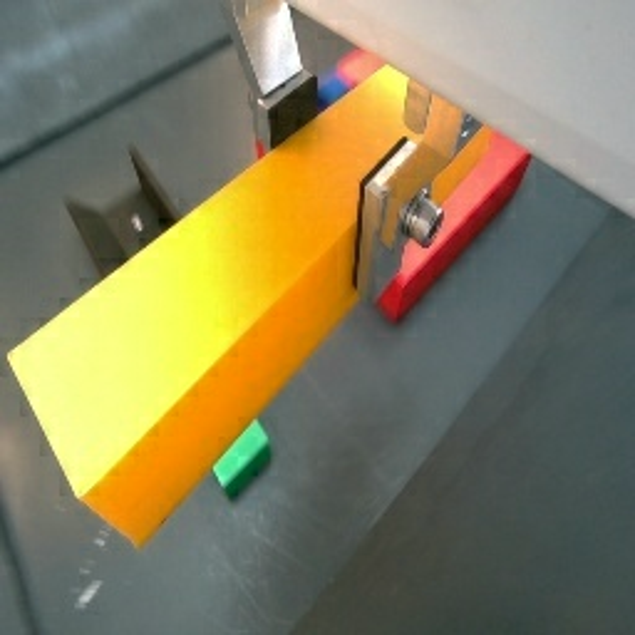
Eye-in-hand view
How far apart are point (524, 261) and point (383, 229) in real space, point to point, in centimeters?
It's about 37.9 centimeters.
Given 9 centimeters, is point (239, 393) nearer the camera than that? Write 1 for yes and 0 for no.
0
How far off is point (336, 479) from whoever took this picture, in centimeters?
The camera is 33.2 centimeters from point (336, 479).
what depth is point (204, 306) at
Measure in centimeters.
The camera is 11.1 centimeters from point (204, 306).
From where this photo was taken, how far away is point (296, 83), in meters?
The depth is 0.144 meters.
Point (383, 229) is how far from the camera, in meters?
Close to 0.125 meters.
